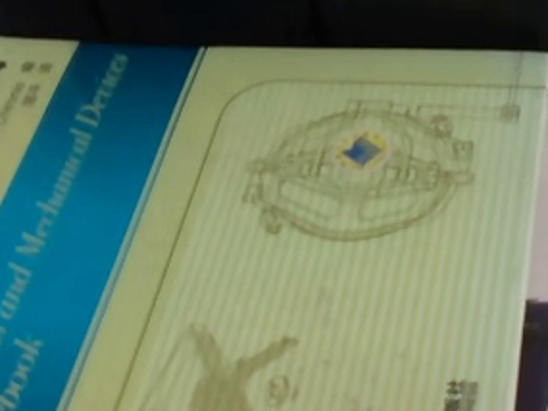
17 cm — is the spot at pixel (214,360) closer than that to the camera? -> Nope
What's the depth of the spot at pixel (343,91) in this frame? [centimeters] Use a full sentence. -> The spot at pixel (343,91) appears at a camera distance of 35.5 cm.
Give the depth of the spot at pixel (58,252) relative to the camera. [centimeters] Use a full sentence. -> The camera sees the spot at pixel (58,252) at a depth of 33.4 cm.
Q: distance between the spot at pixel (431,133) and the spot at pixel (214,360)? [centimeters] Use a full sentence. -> The actual distance between the spot at pixel (431,133) and the spot at pixel (214,360) is close to 9.4 cm.
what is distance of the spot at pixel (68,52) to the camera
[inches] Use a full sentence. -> From the lens, the spot at pixel (68,52) is about 15.4 in away.
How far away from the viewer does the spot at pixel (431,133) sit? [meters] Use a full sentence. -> Along the camera's viewing axis, the spot at pixel (431,133) is 0.337 m out.
